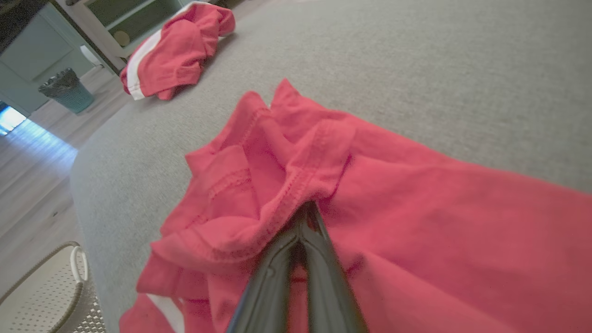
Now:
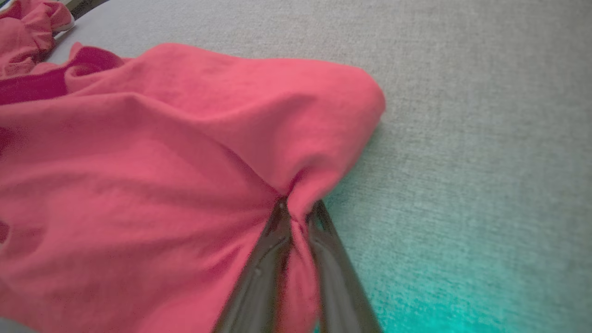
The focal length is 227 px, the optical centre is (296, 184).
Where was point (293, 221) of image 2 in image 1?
moved
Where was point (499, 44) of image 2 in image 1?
out of view
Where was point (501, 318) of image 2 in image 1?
out of view
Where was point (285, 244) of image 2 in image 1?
moved
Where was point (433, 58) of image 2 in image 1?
out of view
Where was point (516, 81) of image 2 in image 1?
out of view
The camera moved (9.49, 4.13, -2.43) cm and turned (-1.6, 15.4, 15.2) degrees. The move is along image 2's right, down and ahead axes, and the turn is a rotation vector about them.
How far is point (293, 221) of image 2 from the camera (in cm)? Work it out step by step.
Match in image 1: it moved, so can't triangulate
Depth by eye ≈ 8.6 cm
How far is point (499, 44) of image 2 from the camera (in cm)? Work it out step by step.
Match in image 1: out of view, so can't triangulate
Depth by eye ≈ 11.1 cm
